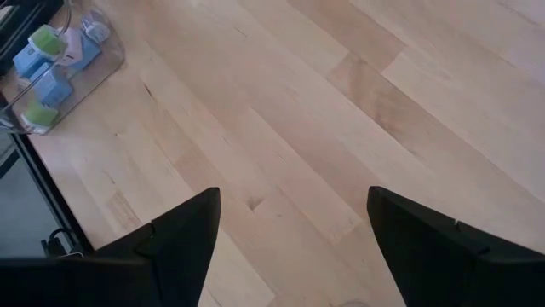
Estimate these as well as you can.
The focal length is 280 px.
What's the front-to-back distance from the point at (543, 181) to the point at (94, 32), relative to the camera? 17.8 cm
Order the point at (217, 78) and the point at (543, 137) by distance to the camera: which is closest? the point at (543, 137)
How far away from the viewer does the point at (171, 292) sit? 6.7 cm
How far does the point at (431, 60) lie from the point of view of this shot? 32.3 cm
